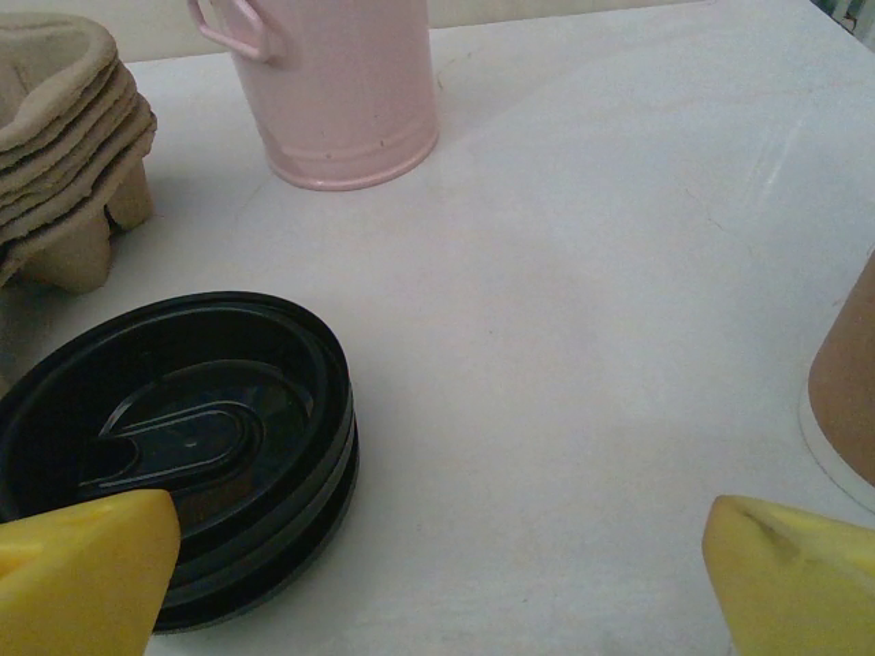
- What is the forward (approach-axis) distance from the jaw tips to the pink mug (cm)? Number only.
= 16.8
- Which way to the pink mug from the tool tip, left or right?
= left
- In the wrist-mounted camera's picture, how far above or below the tool's aim does the pink mug appear (cm)? Number only. Count down as positive.
= -6.8
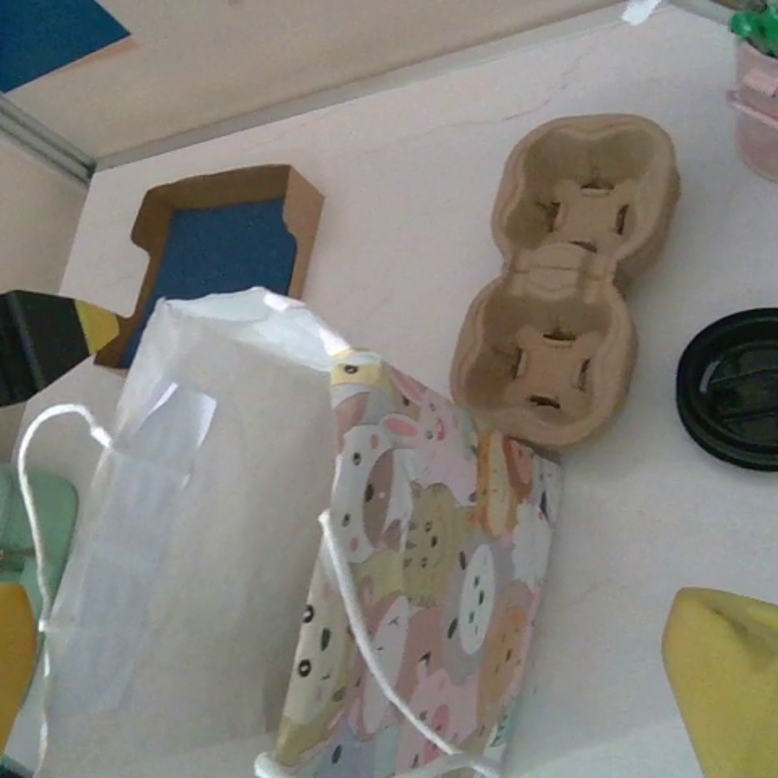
- What is the forward (approach-axis) distance from the jaw tips to the tan pulp cup carrier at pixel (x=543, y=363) (cm)? Number only.
= 32.3
- Which way to the black lid from the tool tip, left or right?
= right
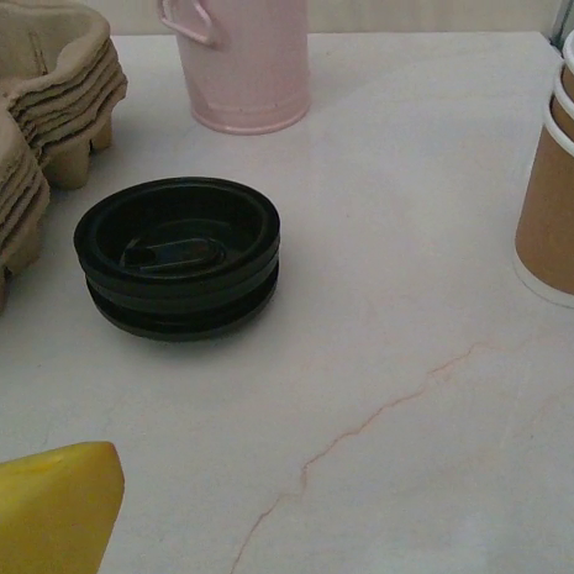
- What is the forward (approach-axis) distance from the jaw tips to the pink cup (cm)? Number only.
= 27.2
- Which way to the pink cup from the tool tip, left or right?
= left
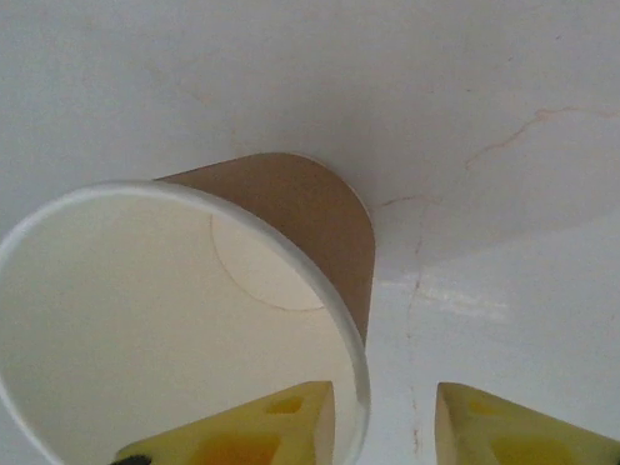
- What is the forward (approach-axis) distance from the jaw tips to the cup (cm)? Number only.
= 4.6
- Which way to the cup from the tool tip, left or right?
= left
